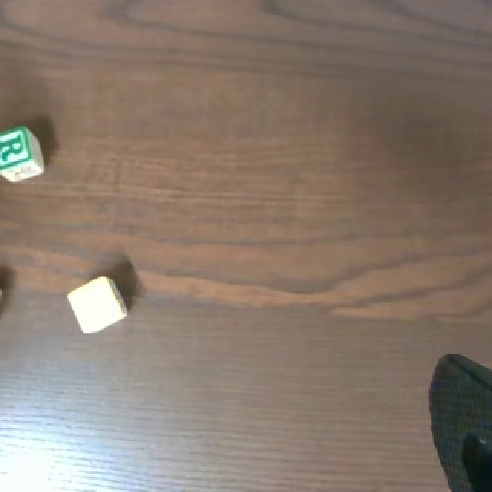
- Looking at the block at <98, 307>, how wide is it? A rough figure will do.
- approx. 3 cm
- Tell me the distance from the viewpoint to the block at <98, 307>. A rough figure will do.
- approx. 35 cm
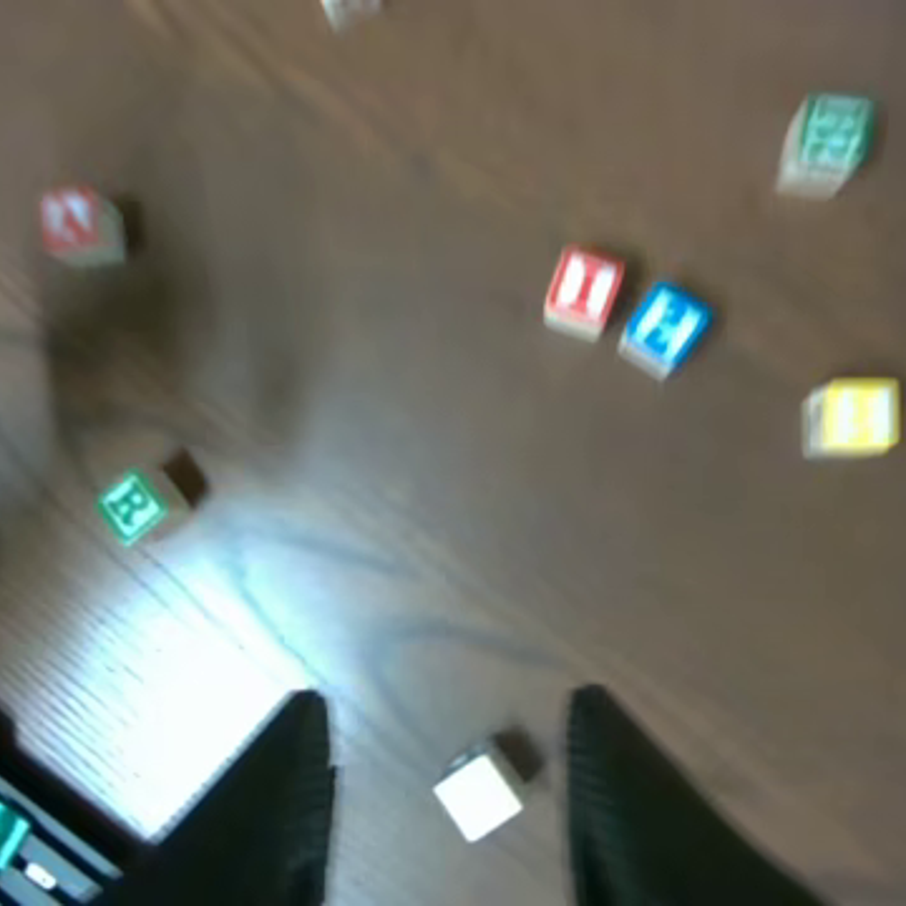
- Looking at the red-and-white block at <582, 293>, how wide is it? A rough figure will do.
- approx. 3 cm
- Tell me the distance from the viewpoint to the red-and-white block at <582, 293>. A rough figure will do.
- approx. 39 cm
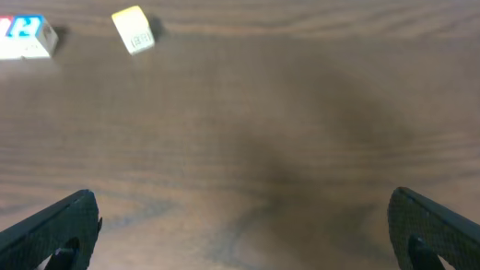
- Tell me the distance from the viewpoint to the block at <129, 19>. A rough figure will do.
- approx. 30 cm
